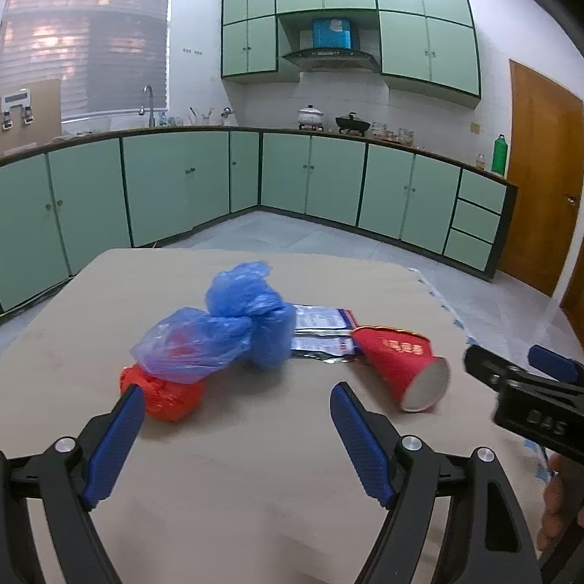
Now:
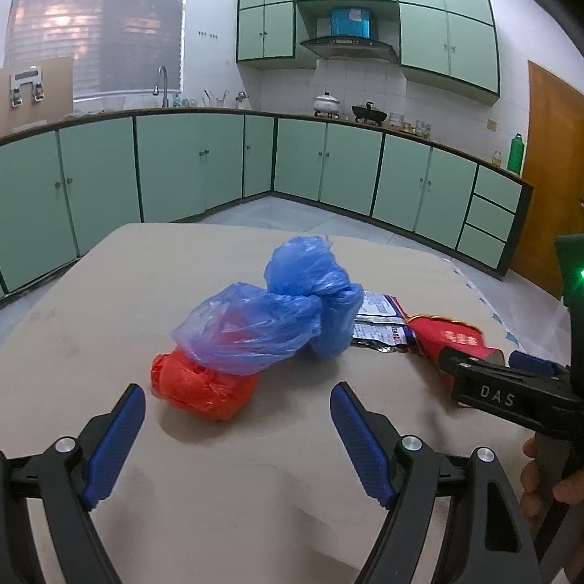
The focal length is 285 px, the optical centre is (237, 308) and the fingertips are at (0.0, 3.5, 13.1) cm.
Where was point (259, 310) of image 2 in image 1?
[197, 330]
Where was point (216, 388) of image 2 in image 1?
[165, 394]
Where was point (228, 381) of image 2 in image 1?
[174, 388]
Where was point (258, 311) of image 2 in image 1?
[195, 331]
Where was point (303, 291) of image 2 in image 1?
[235, 313]
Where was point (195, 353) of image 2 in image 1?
[146, 366]
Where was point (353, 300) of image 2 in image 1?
[283, 318]
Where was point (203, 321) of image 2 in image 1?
[153, 340]
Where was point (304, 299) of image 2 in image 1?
[234, 320]
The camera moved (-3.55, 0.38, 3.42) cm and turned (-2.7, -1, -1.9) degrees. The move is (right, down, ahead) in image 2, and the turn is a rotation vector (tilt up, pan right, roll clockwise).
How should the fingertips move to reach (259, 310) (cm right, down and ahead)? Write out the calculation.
Same point in image 1: (197, 330)
Lens distortion: small
Without the rotation = (197, 330) rotated by (2.7, 1, 1.9) degrees = (202, 315)
Disparity in x = 202 - 259 = -57 px
Pixels from centre = 202 - 237 = -35 px
Depth = (focal length * move right - pixels from centre * move ahead) / disparity = (285 * (-3.55) - (-35) * 3.42) / (-57) = (-1011.75 - (-119.7)) / (-57) = -892.05 / (-57) = 15.6 cm
Right of the camera = (x - centre x) * depth / focal length = (259 - 237) * 15.6 / 285 = 1.2 cm
Down from the camera = (y - centre y) * depth / focal length = (310 - 308) * 15.6 / 285 = 0.1 cm
From the fingertips = (right, down, depth) - fingertips = (1.2, 0.1, 15.6) - (0.0, 3.5, 13.1) = (1.2, -3.4, 2.5) cm
Between the fingers? no
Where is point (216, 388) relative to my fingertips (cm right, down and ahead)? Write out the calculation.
Same point in image 1: (165, 394)
Lens distortion: too large to triangulate
Depth: about 14.7 cm
Right of the camera = (x - centre x) * depth / focal length = (216 - 237) * 14.7 / 285 = -1.1 cm
Down from the camera = (y - centre y) * depth / focal length = (388 - 308) * 14.7 / 285 = 4.1 cm
From the fingertips = (right, down, depth) - fingertips = (-1.1, 4.1, 14.7) - (0.0, 3.5, 13.1) = (-1.1, 0.6, 1.6) cm
Between the fingers? maybe
